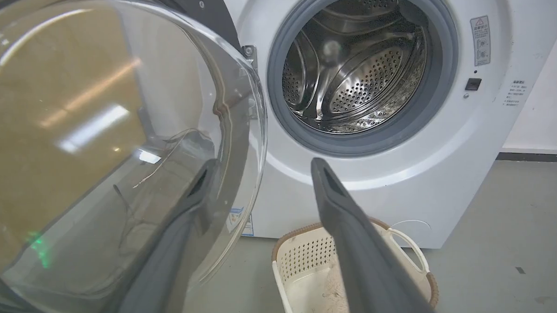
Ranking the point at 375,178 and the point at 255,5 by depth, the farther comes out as the point at 375,178.
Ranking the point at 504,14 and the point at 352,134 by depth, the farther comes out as the point at 352,134.
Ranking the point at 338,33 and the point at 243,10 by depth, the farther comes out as the point at 338,33.
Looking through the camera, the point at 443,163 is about 19 inches away.
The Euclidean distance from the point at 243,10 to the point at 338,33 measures 18 inches.
